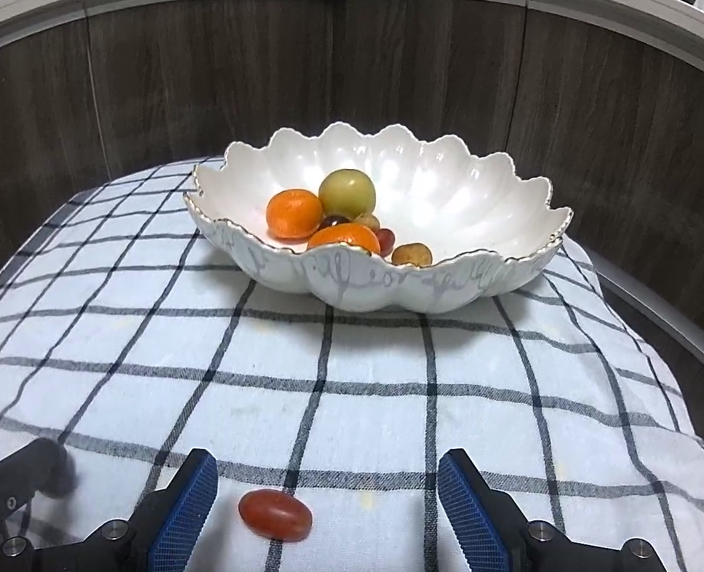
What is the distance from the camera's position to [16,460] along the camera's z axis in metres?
0.09

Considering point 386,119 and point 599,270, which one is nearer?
point 599,270

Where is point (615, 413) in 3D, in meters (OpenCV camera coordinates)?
(0.156, 0.066, 0.174)

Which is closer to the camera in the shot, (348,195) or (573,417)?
(573,417)

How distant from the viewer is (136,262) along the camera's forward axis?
281 millimetres

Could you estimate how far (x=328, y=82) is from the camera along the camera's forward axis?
0.70 metres

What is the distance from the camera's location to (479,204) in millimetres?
341

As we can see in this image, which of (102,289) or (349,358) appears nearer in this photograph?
(349,358)

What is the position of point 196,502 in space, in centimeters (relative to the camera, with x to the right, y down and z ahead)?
(-4.4, 5.9, 8.7)

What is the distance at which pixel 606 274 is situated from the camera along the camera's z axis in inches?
17.74

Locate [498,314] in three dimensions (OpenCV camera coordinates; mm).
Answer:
(100, 17, 245)

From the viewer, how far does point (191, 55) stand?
488 mm

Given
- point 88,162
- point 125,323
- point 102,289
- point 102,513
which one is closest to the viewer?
point 102,513

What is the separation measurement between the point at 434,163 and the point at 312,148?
126 millimetres

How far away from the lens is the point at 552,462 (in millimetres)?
154

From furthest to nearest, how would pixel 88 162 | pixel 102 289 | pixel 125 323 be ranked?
pixel 88 162 > pixel 102 289 > pixel 125 323

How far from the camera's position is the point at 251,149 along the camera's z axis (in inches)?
13.34

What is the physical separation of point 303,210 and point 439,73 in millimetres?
410

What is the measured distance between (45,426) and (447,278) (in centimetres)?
23.0

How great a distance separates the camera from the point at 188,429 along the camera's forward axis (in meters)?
0.16

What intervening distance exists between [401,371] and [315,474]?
78 millimetres

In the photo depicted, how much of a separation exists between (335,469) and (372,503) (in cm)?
2.3

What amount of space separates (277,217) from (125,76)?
16.19 inches
